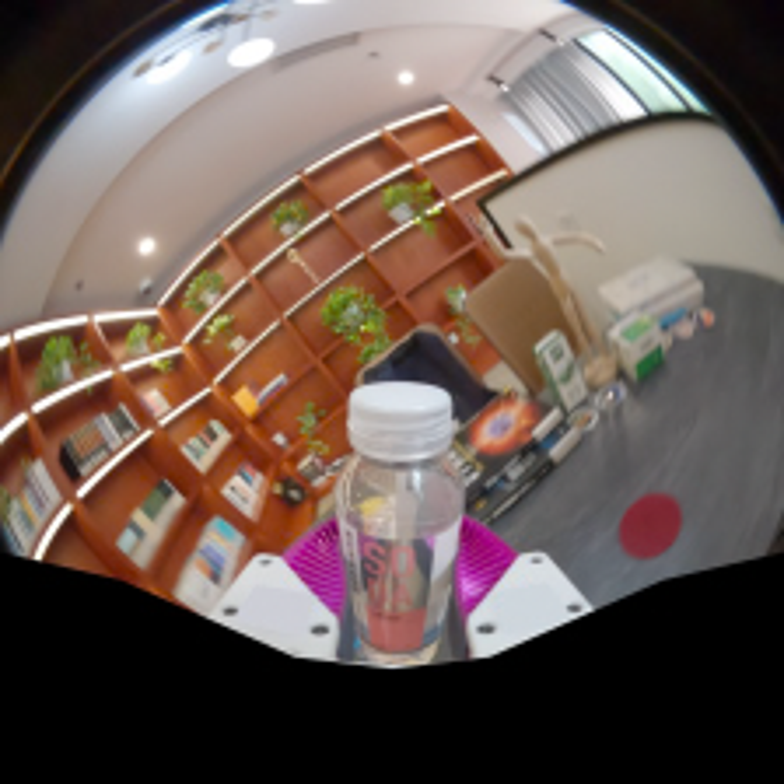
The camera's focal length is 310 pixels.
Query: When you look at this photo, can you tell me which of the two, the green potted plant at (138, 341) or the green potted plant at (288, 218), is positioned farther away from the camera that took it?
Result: the green potted plant at (288, 218)
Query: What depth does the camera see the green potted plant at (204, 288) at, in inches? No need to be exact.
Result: 78 in
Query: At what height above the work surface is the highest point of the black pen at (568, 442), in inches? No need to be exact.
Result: 1 in
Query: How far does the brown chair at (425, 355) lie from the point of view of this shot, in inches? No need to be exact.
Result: 41 in
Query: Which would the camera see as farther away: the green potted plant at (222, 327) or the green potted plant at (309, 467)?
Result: the green potted plant at (309, 467)
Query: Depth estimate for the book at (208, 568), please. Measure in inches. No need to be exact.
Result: 45 in
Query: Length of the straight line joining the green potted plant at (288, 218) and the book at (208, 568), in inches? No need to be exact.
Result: 95 in
